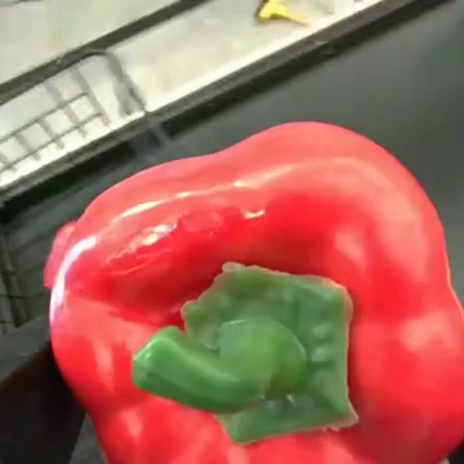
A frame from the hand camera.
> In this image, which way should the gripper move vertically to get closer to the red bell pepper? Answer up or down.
Up.
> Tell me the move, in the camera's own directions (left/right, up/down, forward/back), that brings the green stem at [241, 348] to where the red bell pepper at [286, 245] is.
0.8 centimeters to the right, then 1.6 centimeters up, then 0.3 centimeters forward.
